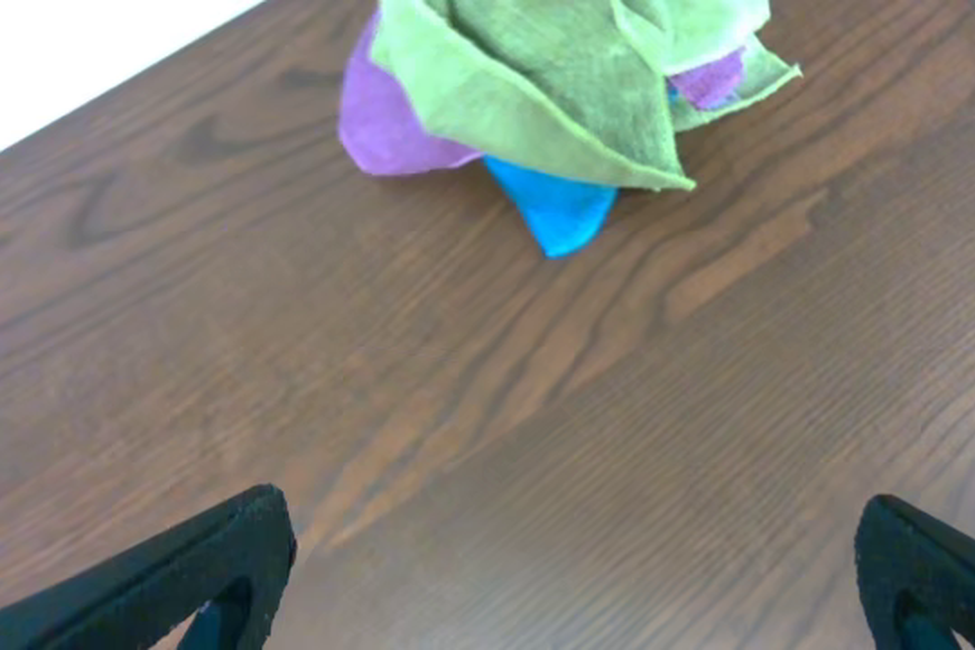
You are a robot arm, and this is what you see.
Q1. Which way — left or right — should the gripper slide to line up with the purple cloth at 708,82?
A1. Right

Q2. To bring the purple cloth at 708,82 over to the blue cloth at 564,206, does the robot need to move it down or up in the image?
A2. Down

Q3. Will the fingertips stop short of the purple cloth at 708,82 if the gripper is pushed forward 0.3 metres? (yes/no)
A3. No

